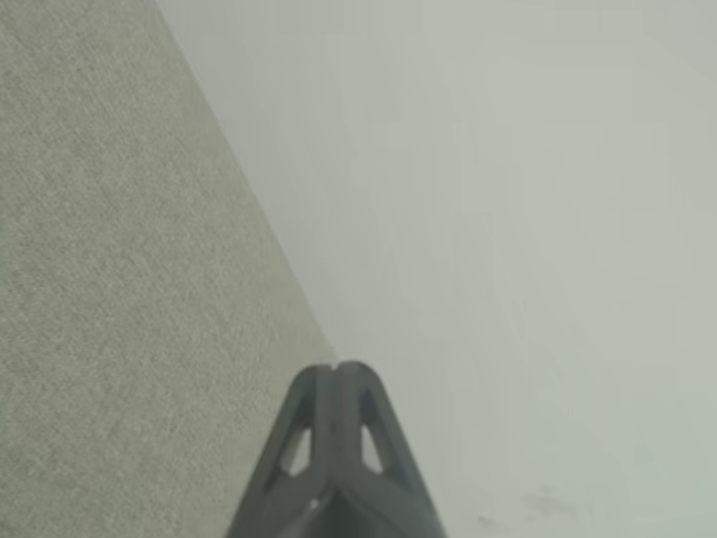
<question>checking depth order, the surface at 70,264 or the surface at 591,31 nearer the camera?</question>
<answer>The surface at 70,264.</answer>
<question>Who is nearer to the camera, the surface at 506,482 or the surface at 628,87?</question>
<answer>The surface at 628,87.</answer>
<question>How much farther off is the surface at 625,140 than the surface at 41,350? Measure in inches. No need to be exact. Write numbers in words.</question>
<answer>Sixteen inches.</answer>
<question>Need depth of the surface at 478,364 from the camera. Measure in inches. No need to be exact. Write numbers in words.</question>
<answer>Thirty inches.</answer>
